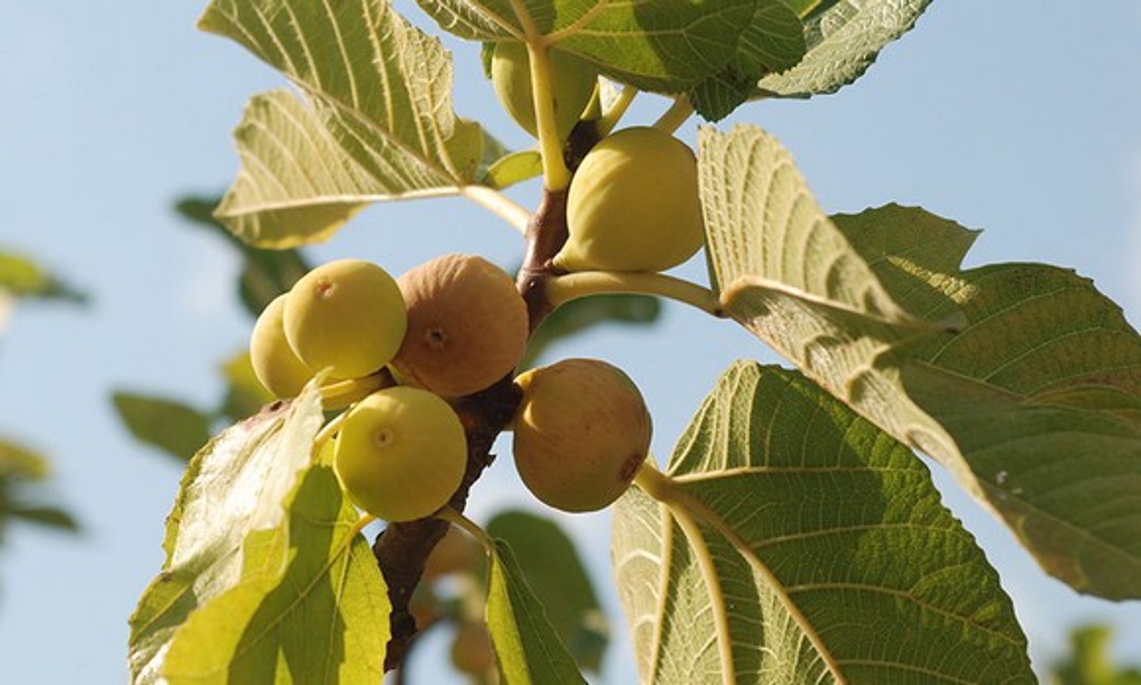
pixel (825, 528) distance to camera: 69.9 centimetres
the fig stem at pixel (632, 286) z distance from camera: 65.4 centimetres
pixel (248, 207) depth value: 78.8 centimetres
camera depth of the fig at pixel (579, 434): 64.0 centimetres
